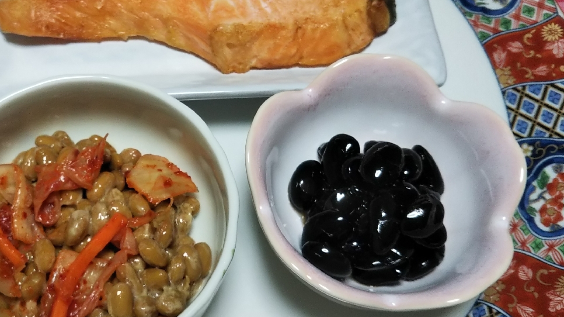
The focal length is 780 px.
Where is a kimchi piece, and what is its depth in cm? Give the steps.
Position in the image: (158, 179)
Endpoints: (129, 172), (198, 188)
Apparent size = √((198 - 129)² + (188 - 172)²) = 71 px
True size ≈ 2.7 cm
Depth = focal length · true size / apparent size = 780 · 2.7 / 71 = 29.7 cm
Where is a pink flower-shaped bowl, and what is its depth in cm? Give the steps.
Position in the image: (405, 125)
Endpoints: (262, 107), (510, 240)
Apparent size = √((510 - 262)² + (240 - 107)²) = 281 px
True size ≈ 10.8 cm
Depth = focal length · true size / apparent size = 780 · 10.8 / 281 = 30.0 cm
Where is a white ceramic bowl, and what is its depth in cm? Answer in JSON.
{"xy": [80, 122], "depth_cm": 31.5}
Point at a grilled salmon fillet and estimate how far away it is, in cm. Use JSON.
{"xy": [213, 6], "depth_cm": 34.3}
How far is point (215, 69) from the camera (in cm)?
34.2
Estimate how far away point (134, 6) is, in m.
0.343
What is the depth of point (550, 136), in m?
0.322
